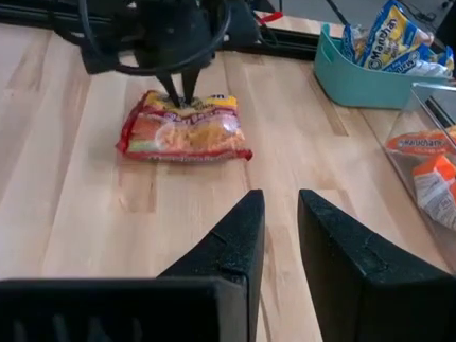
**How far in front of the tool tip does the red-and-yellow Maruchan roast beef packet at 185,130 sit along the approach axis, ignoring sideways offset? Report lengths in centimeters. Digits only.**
26.0

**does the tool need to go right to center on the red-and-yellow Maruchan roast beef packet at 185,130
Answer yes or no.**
no

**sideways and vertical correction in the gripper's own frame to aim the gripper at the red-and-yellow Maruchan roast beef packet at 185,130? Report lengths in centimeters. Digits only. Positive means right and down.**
[-8.5, 5.4]

